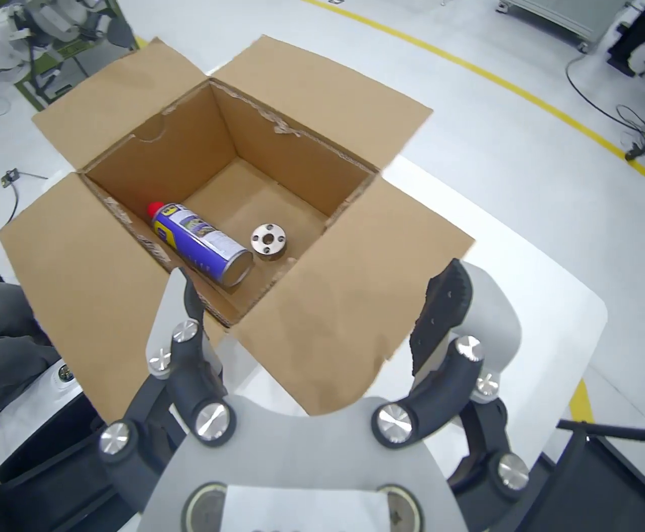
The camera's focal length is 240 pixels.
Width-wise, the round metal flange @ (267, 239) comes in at 0.06 meters.
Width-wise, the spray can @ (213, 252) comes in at 0.06 meters.
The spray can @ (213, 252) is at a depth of 0.34 meters.
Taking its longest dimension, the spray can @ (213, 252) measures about 0.20 meters.
